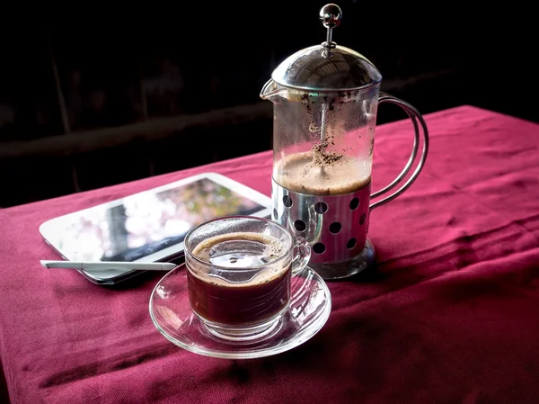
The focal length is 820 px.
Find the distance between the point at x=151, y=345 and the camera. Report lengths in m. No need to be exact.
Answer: 0.60
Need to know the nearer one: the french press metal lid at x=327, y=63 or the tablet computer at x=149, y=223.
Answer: french press metal lid
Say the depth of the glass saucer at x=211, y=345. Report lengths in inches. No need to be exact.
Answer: 23
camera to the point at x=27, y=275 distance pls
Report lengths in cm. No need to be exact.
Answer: 67
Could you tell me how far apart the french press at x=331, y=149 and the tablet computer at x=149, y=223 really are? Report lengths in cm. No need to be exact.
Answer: 18
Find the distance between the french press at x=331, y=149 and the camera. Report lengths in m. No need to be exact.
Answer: 0.67
